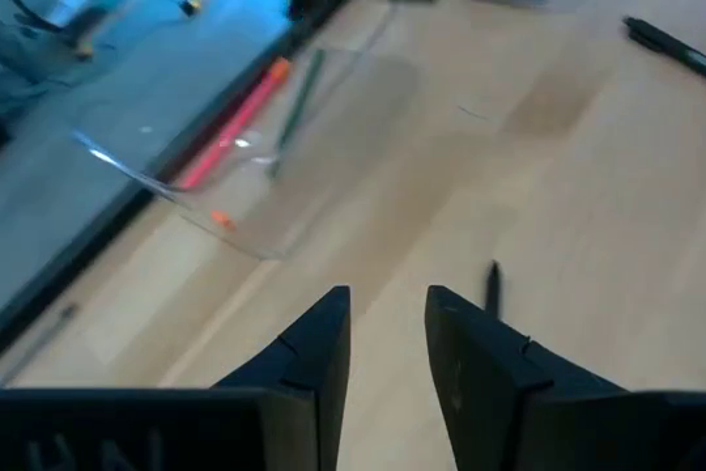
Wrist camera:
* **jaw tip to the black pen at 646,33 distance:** 36.4 cm
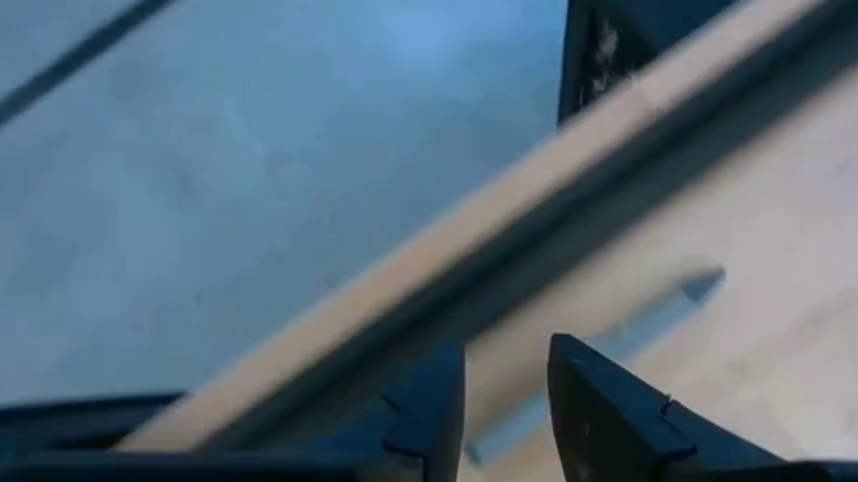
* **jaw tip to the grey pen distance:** 5.9 cm
